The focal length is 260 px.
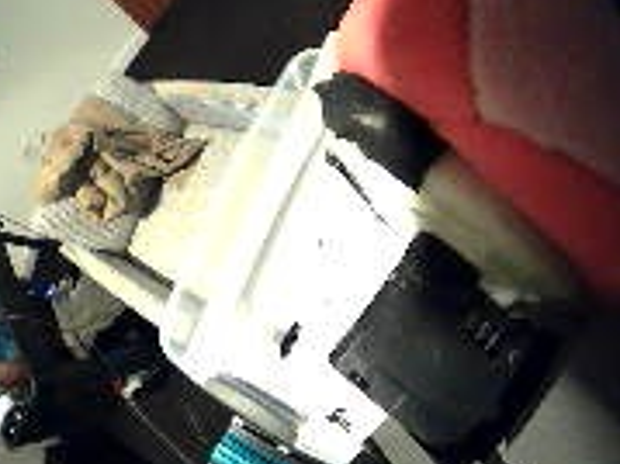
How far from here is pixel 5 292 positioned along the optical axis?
1.417ft

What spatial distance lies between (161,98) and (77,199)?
50.4 centimetres

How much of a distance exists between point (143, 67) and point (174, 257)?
7.018ft

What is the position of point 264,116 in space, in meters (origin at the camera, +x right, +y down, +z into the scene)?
(-0.048, -0.145, 0.315)

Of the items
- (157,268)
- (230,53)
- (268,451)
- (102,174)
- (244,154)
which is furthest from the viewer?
(230,53)

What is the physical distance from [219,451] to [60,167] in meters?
0.87

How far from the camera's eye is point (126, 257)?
87.5 cm

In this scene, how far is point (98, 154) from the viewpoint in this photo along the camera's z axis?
0.64 meters

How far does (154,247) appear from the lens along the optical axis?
854mm

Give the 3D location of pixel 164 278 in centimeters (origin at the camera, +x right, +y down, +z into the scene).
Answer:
(-51.6, 15.7, 82.7)

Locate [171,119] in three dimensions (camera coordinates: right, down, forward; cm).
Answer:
(-50.6, -46.8, 90.9)

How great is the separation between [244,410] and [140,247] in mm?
881

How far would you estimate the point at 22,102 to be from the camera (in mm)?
1114

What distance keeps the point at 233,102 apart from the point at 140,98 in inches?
14.81

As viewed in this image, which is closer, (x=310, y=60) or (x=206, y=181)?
(x=310, y=60)

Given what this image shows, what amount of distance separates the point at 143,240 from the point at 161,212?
0.429ft

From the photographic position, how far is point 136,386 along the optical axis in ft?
2.67

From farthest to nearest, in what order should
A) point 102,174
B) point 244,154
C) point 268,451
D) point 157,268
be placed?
point 157,268 → point 102,174 → point 268,451 → point 244,154

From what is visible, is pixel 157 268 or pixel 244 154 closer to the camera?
pixel 244 154

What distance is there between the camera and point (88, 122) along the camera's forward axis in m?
0.64

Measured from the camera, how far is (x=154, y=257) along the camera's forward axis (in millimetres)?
843

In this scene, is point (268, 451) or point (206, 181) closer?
point (268, 451)

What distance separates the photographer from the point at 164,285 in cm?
79.7
